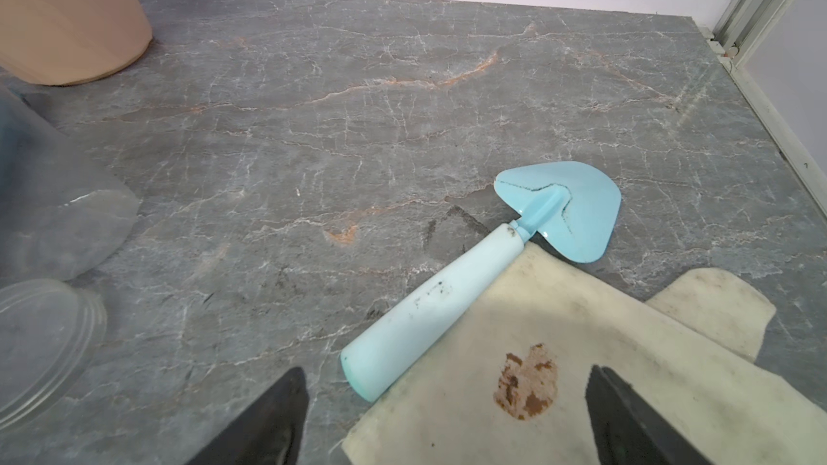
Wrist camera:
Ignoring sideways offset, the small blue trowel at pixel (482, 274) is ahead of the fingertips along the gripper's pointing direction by 7 cm.
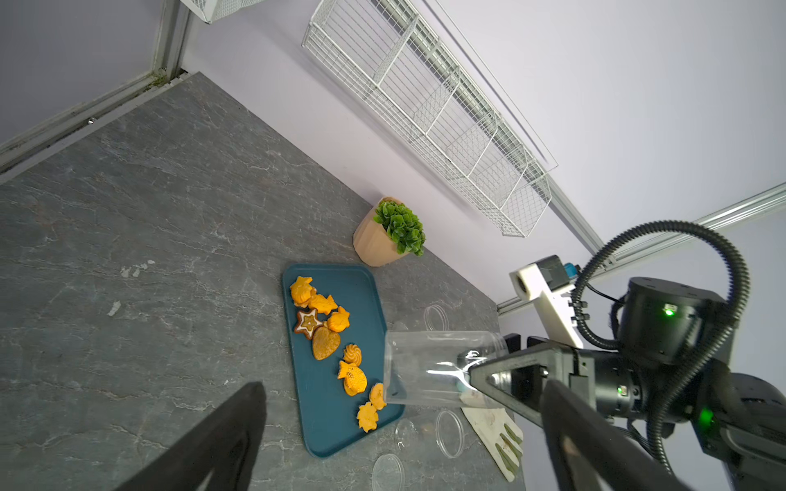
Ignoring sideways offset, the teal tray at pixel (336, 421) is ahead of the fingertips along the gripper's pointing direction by 22 cm.
